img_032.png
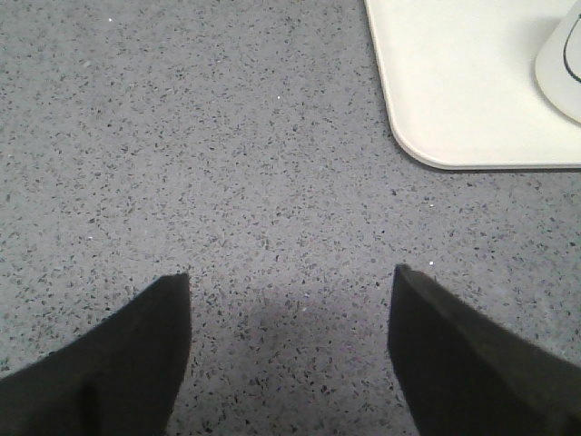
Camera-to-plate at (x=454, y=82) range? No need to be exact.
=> 0.32 metres
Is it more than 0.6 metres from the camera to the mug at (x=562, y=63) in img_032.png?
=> no
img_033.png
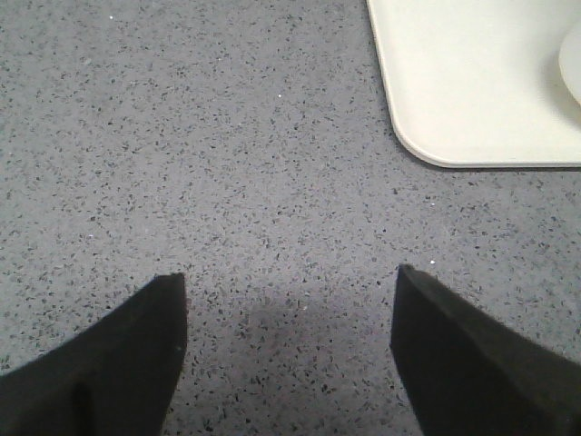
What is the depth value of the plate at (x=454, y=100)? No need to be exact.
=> 0.31 metres
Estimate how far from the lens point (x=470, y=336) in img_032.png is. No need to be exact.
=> 0.08 metres
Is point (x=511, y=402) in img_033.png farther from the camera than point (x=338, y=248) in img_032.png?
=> no
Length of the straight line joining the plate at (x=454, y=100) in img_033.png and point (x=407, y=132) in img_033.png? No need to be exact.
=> 0.05 metres
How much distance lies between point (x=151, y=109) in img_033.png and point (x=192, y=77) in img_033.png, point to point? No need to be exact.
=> 0.04 metres
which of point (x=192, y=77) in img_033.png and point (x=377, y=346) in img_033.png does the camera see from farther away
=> point (x=192, y=77) in img_033.png
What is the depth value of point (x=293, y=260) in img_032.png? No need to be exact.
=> 0.24 metres
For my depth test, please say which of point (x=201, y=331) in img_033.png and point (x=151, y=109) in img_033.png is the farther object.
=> point (x=151, y=109) in img_033.png
